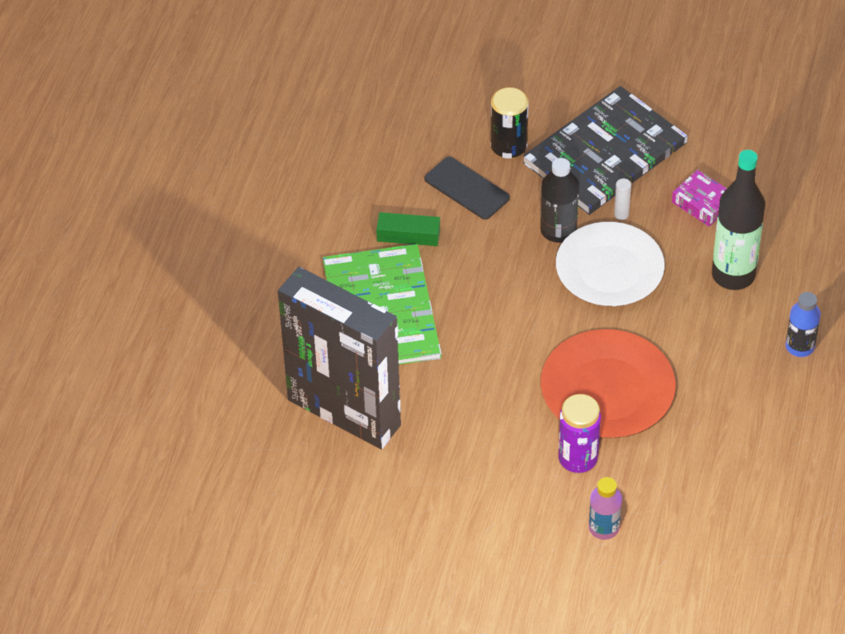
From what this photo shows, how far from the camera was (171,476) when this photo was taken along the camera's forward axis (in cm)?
424.3

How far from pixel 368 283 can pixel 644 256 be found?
48.0 cm

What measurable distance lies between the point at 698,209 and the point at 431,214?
46.7 centimetres

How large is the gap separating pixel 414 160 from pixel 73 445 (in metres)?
0.832

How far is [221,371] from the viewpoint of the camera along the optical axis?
4.373 meters

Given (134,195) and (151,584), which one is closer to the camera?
(151,584)

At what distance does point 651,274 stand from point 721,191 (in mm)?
217

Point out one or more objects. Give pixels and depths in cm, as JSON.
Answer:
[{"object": "book", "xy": [608, 146], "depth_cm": 464.4}, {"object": "box", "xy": [340, 357], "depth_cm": 413.5}]

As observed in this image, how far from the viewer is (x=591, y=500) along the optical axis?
13.460ft

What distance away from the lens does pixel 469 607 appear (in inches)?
160.71

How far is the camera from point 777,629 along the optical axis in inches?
159.40

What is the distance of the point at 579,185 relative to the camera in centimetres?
458.9

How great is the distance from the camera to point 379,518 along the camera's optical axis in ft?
13.738

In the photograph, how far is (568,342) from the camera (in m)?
4.375

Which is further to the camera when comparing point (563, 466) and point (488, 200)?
point (488, 200)

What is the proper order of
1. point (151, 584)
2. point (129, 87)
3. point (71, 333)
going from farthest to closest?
point (129, 87), point (71, 333), point (151, 584)

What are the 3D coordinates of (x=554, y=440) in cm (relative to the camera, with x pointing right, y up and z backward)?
(21.6, -20.2, -427.6)

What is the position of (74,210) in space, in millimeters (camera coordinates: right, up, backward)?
(-613, 187, -4596)
